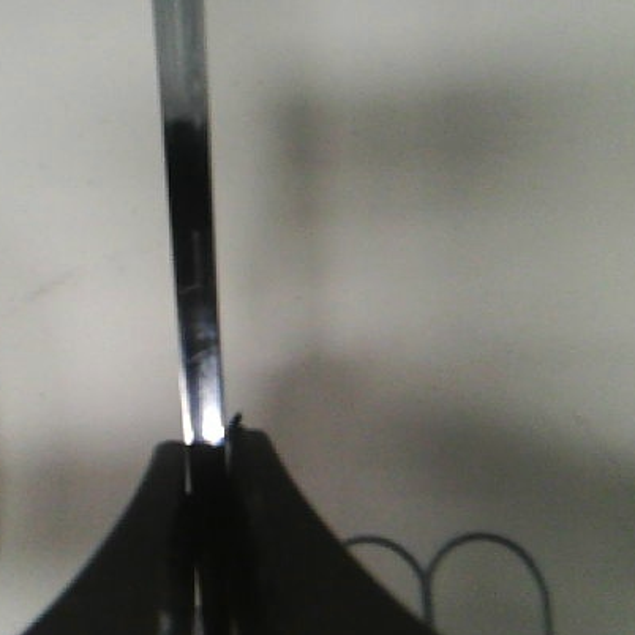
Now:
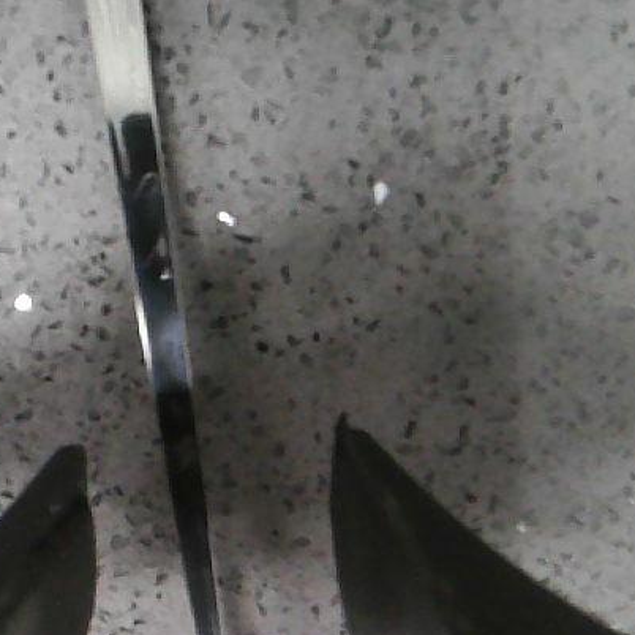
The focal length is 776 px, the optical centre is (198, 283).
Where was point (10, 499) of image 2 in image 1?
on the gripper
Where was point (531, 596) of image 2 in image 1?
on the gripper
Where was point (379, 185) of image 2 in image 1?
out of view
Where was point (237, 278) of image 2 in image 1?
out of view
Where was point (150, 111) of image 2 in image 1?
out of view
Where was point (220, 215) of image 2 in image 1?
out of view
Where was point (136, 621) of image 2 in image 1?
out of view
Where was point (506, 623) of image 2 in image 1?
on the gripper
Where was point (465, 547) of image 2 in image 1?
on the gripper
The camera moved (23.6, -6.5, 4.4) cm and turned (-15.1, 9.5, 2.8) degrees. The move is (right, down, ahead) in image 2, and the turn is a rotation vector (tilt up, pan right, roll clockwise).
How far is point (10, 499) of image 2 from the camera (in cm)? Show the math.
Same point in image 1: it moves with the camera, so can't triangulate
Estimated depth ~ 13.6 cm
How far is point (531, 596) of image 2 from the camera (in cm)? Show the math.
Same point in image 1: it moves with the camera, so can't triangulate
Estimated depth ~ 7.2 cm
